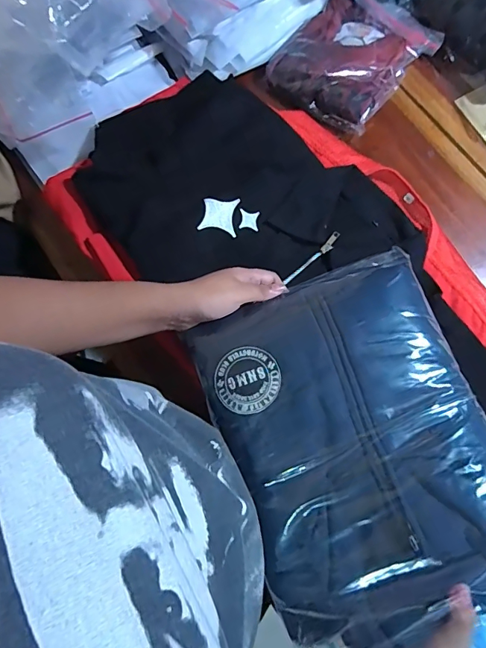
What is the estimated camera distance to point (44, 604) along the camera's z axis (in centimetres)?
17.7

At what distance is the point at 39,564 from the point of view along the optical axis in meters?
0.181

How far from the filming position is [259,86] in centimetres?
64.0

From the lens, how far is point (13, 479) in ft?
0.627

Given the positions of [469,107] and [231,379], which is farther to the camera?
[469,107]

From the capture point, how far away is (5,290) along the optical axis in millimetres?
402

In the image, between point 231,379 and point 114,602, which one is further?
point 231,379

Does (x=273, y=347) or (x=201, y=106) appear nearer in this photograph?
(x=273, y=347)

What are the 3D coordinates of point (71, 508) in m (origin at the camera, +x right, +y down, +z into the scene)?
(-0.077, 0.082, 0.199)

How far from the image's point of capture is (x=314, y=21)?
0.618 meters

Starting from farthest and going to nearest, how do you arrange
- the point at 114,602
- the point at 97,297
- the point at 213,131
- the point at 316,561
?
the point at 213,131
the point at 97,297
the point at 316,561
the point at 114,602

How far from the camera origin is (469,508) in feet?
1.199

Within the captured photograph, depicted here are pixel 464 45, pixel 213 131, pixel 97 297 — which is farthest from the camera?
pixel 464 45

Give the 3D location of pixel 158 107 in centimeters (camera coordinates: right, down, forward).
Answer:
(-11.9, -31.0, 59.3)

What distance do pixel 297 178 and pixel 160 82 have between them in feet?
0.943

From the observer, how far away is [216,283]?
0.446 m

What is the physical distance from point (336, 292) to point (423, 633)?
300mm

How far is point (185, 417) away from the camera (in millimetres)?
408

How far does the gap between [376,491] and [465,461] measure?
0.281ft

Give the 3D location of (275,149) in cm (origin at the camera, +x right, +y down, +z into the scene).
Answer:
(4.2, -22.2, 52.4)

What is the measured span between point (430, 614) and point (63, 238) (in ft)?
2.206

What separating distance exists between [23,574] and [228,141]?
48.4 centimetres

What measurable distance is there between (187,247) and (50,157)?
0.263 m
